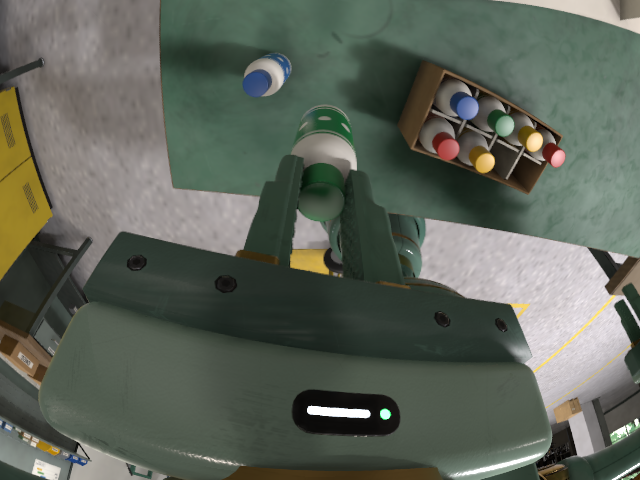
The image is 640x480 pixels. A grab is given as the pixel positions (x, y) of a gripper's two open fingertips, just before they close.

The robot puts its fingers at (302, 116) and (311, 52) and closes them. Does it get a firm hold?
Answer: No

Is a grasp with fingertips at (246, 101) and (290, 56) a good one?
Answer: Yes

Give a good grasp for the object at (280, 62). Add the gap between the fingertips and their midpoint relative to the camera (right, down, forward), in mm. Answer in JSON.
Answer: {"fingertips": [[230, 66], [298, 81]], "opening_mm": 67, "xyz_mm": [-52, -155, 248]}

